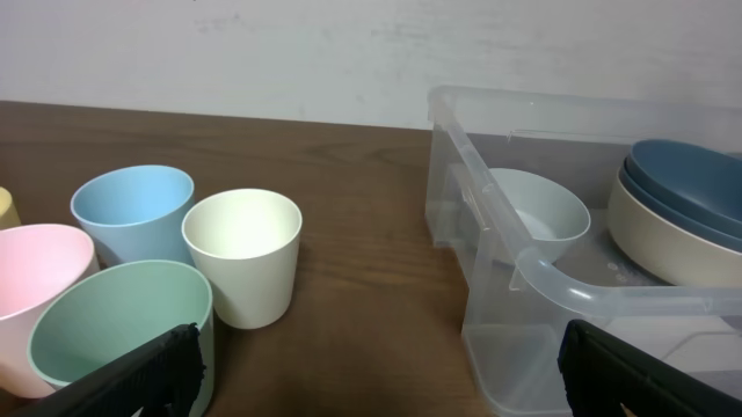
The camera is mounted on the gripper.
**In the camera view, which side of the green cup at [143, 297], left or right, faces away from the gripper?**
left

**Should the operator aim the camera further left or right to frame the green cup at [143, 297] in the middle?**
left

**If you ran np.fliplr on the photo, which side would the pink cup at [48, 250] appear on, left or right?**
right

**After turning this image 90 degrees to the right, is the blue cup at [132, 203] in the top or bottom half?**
top

